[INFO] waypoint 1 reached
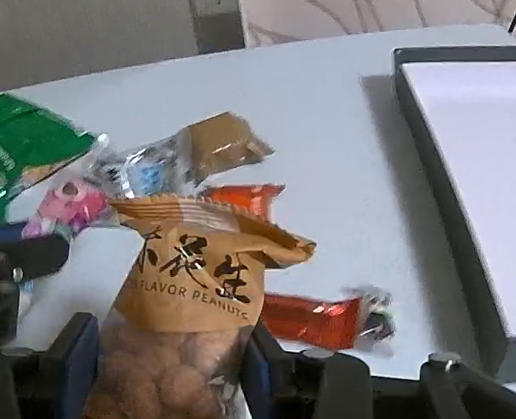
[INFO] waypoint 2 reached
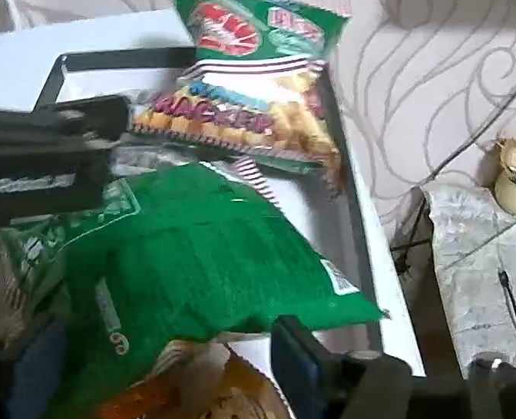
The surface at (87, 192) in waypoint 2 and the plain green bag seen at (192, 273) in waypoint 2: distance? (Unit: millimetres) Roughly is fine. My estimate is 50 millimetres.
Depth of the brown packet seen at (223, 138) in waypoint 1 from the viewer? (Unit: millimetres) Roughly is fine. Maybe 427 millimetres.
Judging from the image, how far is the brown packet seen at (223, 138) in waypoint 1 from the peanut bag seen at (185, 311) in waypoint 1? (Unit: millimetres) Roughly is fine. Best guess: 312 millimetres.
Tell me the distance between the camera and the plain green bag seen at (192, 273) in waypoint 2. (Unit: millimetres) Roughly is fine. Maybe 194 millimetres.
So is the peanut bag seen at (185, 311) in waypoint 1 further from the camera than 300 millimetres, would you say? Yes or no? No
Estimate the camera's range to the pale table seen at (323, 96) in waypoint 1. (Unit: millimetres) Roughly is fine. It's roughly 511 millimetres from the lens.
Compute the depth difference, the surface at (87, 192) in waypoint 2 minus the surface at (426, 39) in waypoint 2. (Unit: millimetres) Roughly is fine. Estimated -495 millimetres.
